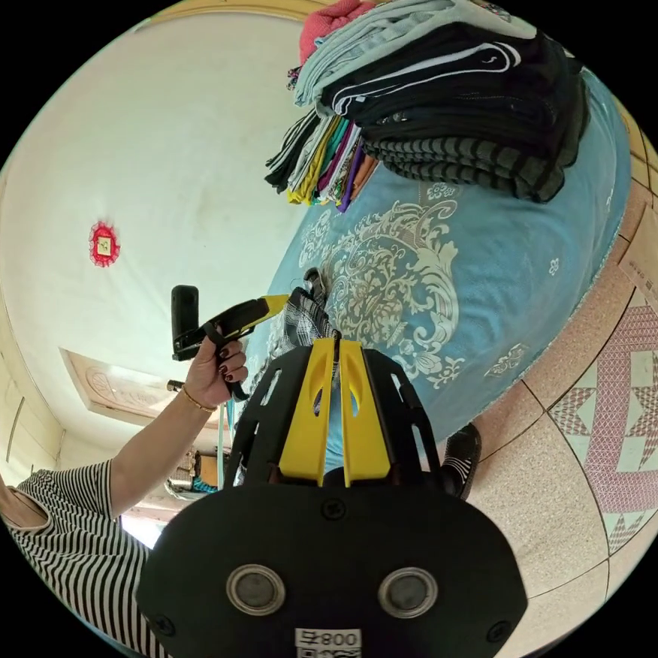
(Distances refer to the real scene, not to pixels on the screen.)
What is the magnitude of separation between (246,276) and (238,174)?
56.4 cm

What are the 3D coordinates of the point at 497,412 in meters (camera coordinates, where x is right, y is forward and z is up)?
(0.562, 0.526, -0.264)

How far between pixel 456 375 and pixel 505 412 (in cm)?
50.5

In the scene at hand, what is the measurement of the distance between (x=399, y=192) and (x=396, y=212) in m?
0.05

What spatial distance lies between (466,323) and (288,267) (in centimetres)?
87.5

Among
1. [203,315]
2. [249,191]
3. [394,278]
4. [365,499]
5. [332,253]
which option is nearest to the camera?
[365,499]

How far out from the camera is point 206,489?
2.02 m

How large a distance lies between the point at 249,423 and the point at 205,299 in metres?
1.34

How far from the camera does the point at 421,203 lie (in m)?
0.31

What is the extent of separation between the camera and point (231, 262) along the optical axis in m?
1.09

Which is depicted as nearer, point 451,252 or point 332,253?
point 451,252

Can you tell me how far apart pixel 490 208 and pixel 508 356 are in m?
0.24

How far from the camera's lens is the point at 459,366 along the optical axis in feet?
0.82

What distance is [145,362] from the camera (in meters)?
1.31

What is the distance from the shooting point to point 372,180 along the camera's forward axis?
0.49m

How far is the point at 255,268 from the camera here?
3.757ft

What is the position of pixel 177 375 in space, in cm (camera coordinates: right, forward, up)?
(-128.8, 148.9, -36.5)

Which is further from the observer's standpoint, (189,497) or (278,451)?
(189,497)

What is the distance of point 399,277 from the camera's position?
0.32 meters

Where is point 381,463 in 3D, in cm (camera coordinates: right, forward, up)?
(1.7, 5.8, -4.3)

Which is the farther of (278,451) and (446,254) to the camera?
(446,254)

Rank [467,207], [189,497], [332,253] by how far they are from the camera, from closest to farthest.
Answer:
[467,207] < [332,253] < [189,497]

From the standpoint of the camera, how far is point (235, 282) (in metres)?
1.16
